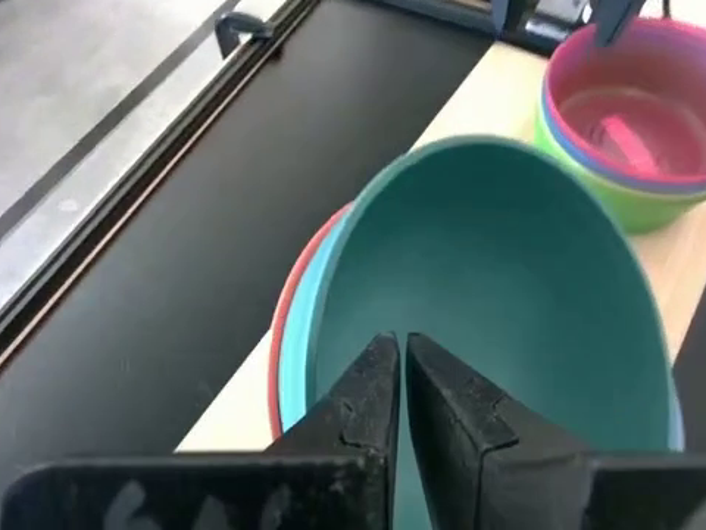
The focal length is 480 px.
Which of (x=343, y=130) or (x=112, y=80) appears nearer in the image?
(x=343, y=130)

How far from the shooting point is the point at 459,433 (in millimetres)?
65

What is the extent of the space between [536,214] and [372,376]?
0.122 meters

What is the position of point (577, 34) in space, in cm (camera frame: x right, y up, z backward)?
(12.5, 12.8, -26.3)

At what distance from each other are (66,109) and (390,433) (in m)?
2.116

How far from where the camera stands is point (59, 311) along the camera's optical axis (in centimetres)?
45.4

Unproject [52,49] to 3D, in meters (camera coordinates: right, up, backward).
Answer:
(-1.233, 0.883, -1.956)

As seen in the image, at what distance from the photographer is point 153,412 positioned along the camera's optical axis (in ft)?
1.315

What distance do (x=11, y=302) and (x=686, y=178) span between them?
536mm

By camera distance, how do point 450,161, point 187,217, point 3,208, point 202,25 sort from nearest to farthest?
point 450,161, point 187,217, point 3,208, point 202,25

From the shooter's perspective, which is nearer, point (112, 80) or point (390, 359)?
point (390, 359)

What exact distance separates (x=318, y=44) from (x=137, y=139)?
130.5 centimetres

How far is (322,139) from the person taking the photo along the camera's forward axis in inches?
21.15

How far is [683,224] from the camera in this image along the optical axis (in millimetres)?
282

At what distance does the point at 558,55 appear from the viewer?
0.262 metres

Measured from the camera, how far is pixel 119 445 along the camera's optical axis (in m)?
0.390

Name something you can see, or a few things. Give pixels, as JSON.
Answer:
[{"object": "red bowl", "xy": [275, 362]}]

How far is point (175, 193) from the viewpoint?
51.4 cm
